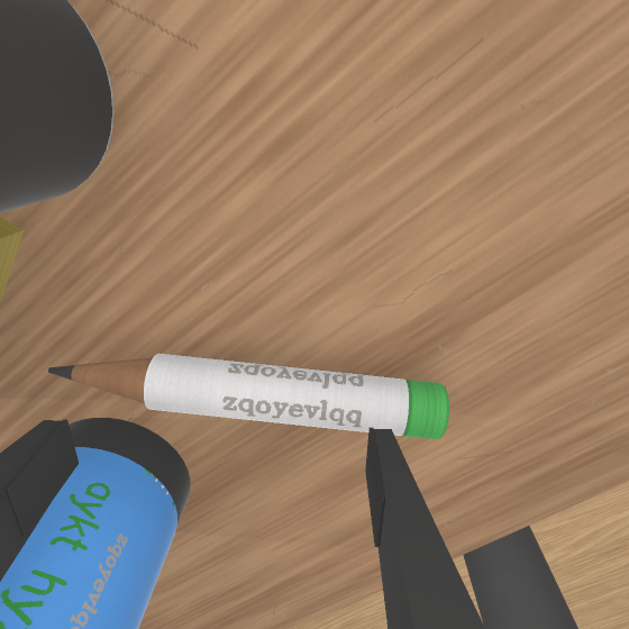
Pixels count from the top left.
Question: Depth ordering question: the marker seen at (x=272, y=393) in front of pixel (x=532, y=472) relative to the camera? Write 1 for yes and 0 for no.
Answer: 1

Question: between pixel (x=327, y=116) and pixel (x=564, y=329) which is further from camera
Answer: pixel (x=564, y=329)

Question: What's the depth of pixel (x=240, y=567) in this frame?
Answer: around 181 millimeters

